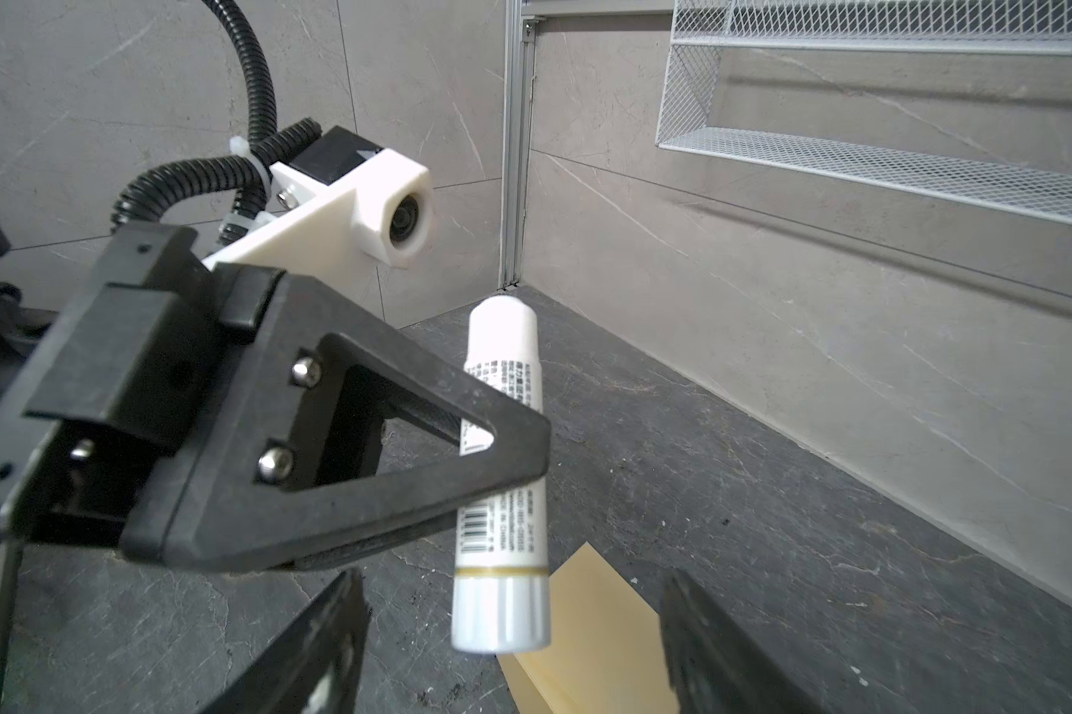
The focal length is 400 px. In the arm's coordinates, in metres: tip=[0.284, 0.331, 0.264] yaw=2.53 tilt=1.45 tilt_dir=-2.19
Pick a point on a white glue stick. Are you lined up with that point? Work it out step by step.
White glue stick: pixel (499, 551)
Where the gripper would land, going straight down: (511, 589)
Gap right in the picture ≈ -0.004 m
Gap up in the picture ≈ 0.007 m
Picture right, in the arm's axes = (cos(yaw), sin(yaw)) = (cos(2.53), sin(2.53)) = (-0.819, 0.574)
Picture up, in the arm's axes = (-sin(yaw), cos(yaw)) = (-0.574, -0.819)
Move = gap right · picture right + gap up · picture up = -0.004 · (-0.819, 0.574) + 0.007 · (-0.574, -0.819) = (-0.001, -0.008) m
New position = tip + move = (0.284, 0.331) + (-0.001, -0.008) = (0.283, 0.323) m
Length of the move = √((-0.001)² + (-0.008)²) = 0.008 m
Lined up (within 0.02 m)? 0.008 < 0.02, so yes
